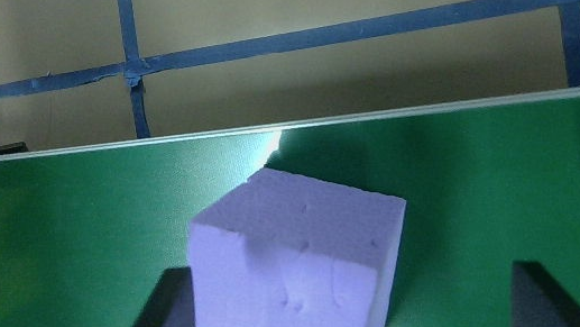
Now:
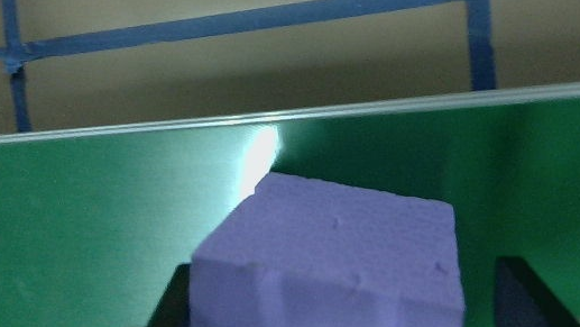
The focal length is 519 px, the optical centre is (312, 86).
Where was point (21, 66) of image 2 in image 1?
[140, 79]
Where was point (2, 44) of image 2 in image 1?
[122, 60]
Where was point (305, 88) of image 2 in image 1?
[407, 90]
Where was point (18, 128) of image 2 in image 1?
[138, 135]
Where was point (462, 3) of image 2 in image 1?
[556, 9]
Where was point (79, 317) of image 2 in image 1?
hidden
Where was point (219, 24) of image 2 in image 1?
[325, 35]
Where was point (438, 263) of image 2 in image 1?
moved
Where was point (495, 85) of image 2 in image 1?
out of view
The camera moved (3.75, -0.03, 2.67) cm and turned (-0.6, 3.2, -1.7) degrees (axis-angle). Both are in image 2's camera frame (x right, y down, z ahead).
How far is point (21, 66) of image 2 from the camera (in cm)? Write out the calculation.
In image 1: (140, 79)
Lens distortion: small
Without the rotation = (140, 79) rotated by (0.6, -3.2, 1.7) degrees = (108, 68)
Parallax in x = 108 − 21 = 87 px
Pixels from centre = 108 − 312 = -204 px
Depth = (focal length × move right − pixels from centre × move ahead) ÷ parallax = (519 × 3.75 − (-204) × 2.67) ÷ 87 = (1946.25 − (-544.68)) ÷ 87 = 2490.93 ÷ 87 = 28.6 cm
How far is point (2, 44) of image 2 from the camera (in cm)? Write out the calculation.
In image 1: (122, 60)
Lens distortion: small
Without the rotation = (122, 60) rotated by (0.6, -3.2, 1.7) degrees = (89, 48)
Parallax in x = 89 − 2 = 87 px
Pixels from centre = 89 − 312 = -223 px
Depth = (focal length × move right − pixels from centre × move ahead) ÷ parallax = (519 × 3.75 − (-223) × 2.67) ÷ 87 = (1946.25 − (-595.41)) ÷ 87 = 2541.66 ÷ 87 = 29.2 cm
